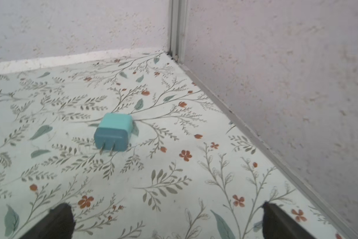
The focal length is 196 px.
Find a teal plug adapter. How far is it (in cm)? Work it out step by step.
Location: (114, 131)
Opposite edges: (109, 150), (117, 113)
Span in pixels = sqrt((117 - 109)^2 + (150 - 113)^2) = 38 px
True span ≈ 5.0 cm
Distance = focal length * true span / span in pixels = 196 * 5.0 / 38 = 25.8 cm
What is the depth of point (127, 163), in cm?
25.1
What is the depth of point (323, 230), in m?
0.199
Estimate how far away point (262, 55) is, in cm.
32.2
